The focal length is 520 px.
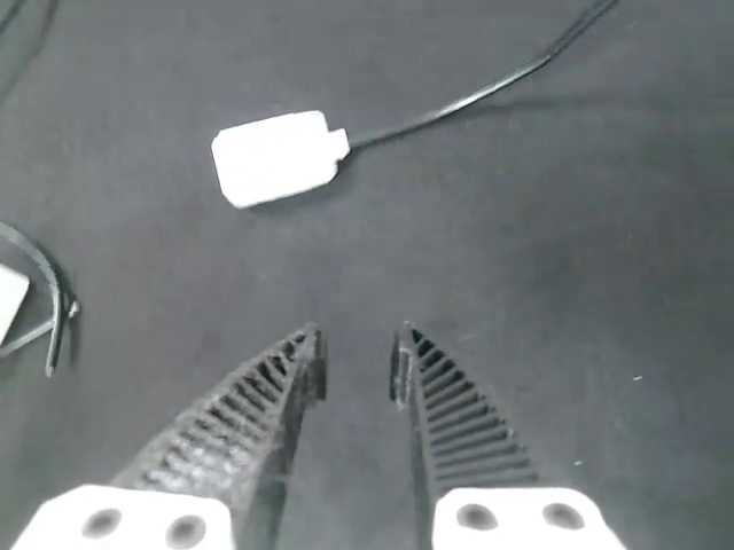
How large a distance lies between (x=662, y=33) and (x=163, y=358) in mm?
260

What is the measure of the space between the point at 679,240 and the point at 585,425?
0.270ft

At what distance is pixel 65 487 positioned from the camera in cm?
24.4

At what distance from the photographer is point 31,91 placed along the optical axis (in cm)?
27.5

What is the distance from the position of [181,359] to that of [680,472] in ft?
0.69

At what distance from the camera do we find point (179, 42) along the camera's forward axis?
262 millimetres

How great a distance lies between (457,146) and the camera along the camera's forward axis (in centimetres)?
22.9

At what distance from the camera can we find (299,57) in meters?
0.25

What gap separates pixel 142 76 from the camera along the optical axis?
0.864 feet

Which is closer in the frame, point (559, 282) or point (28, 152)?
point (559, 282)

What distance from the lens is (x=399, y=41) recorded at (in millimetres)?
240

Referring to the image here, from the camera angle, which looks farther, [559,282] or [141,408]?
[141,408]

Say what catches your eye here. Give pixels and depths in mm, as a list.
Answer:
- white block [278,156]: 224 mm

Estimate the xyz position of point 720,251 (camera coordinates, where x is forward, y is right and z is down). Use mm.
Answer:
(204, 141, -6)

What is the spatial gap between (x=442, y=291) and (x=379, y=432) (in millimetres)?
65

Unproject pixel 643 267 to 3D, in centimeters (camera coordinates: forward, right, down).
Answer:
(20.9, 11.3, 0.0)

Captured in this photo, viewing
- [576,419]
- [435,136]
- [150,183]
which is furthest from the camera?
[150,183]

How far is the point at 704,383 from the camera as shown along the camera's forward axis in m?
0.20
